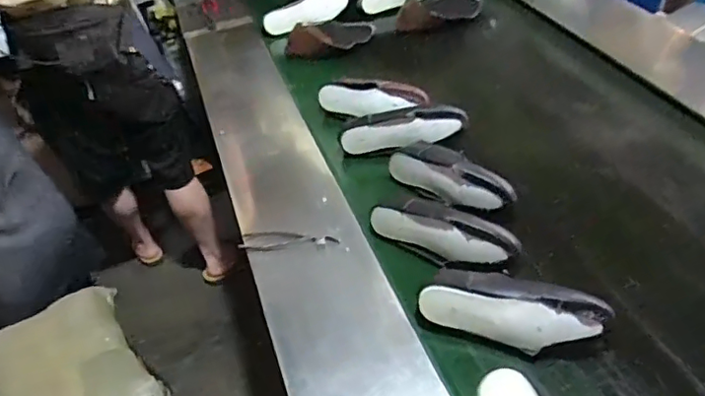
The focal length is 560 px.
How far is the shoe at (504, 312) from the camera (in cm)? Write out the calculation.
Edges: (421, 289), (601, 334)
Physical size across the view ≈ 28.9 cm
Apparent size = √((601 − 421)² + (334 − 289)²) = 186 px
Depth = focal length × physical size ÷ apparent size = 560 × 28.9 ÷ 186 = 87.0 cm
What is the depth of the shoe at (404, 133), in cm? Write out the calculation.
Edges: (339, 139), (468, 116)
Physical size across the view ≈ 28.8 cm
Apparent size = √((468 − 339)² + (139 − 116)²) = 131 px
Depth = focal length × physical size ÷ apparent size = 560 × 28.8 ÷ 131 = 123.1 cm
